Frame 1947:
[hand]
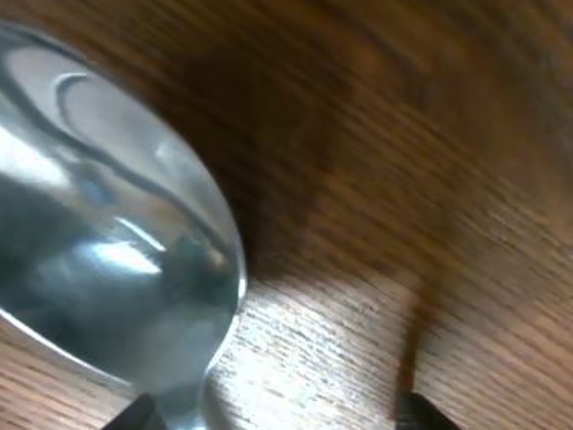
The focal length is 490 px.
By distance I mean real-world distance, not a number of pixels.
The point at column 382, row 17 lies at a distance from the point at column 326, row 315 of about 0.050 meters.
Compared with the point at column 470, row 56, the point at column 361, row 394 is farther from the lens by 0.021 meters.
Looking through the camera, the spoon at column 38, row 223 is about 0.076 meters away.
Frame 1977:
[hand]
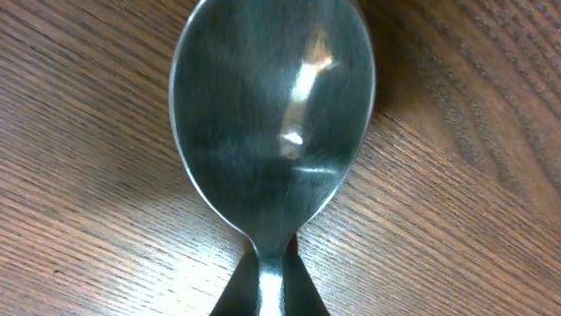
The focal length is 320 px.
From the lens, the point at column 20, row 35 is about 0.066 meters away.
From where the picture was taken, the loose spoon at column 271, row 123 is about 0.077 meters away.
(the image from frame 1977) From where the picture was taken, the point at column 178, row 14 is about 0.068 meters away.
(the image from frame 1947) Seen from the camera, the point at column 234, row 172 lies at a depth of 0.079 meters.
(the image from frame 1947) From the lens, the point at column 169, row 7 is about 0.070 meters away.
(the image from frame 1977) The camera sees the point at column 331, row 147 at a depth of 0.080 meters.
